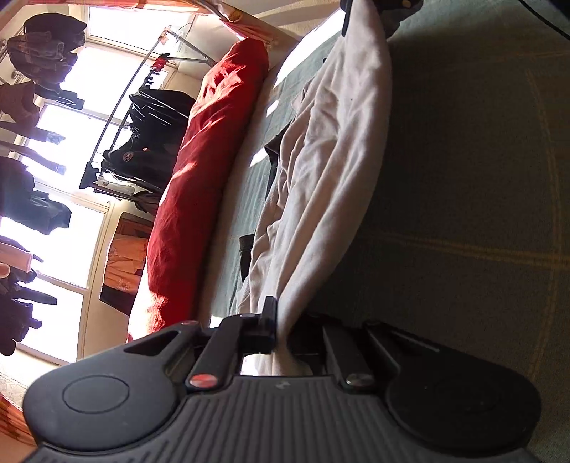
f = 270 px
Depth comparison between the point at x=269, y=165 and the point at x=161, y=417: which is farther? the point at x=269, y=165
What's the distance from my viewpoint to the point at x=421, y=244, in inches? ~6.3 in
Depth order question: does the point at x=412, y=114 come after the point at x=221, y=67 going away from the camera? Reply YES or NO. NO
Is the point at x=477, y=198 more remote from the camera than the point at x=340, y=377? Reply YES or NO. YES
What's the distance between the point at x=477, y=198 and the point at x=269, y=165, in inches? ~14.9 in
